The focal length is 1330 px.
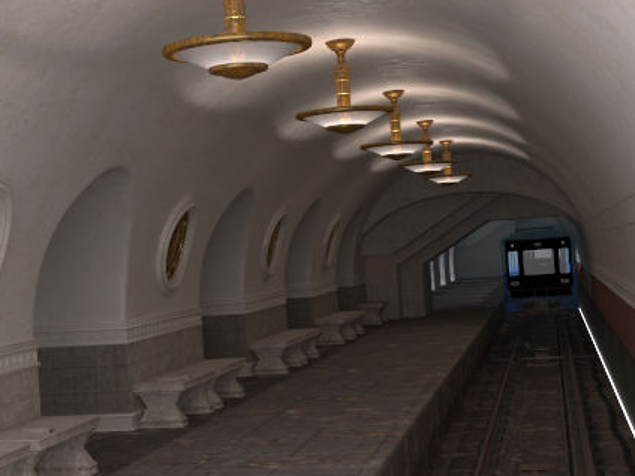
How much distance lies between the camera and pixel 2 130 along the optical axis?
400 inches

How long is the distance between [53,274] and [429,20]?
5.53 metres

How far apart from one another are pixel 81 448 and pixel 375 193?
66.4ft

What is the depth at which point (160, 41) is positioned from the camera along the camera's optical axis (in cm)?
1122

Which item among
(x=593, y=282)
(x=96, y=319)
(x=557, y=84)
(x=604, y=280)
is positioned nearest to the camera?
(x=557, y=84)

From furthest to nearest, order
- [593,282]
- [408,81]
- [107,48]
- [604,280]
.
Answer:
1. [593,282]
2. [604,280]
3. [408,81]
4. [107,48]

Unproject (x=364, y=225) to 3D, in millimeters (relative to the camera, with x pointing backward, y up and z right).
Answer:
(-33041, 313, 1149)

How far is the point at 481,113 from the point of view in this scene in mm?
20590

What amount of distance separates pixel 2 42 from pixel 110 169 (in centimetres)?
454

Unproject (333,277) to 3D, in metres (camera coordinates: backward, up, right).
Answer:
(-29.47, -0.88, 0.33)

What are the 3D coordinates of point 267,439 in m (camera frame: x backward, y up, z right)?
(-13.45, -2.04, -0.51)

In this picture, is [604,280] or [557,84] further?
[604,280]

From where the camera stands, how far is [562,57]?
951 cm

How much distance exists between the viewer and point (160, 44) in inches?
445

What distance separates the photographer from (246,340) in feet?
67.9

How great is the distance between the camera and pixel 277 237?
2274 cm

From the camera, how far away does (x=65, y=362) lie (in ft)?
48.8

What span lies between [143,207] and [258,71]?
6080 millimetres

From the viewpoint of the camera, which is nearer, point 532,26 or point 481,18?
point 532,26

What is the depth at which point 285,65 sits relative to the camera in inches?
566

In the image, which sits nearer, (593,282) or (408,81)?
(408,81)

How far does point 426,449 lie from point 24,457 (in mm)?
7761

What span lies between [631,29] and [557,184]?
23.8 metres
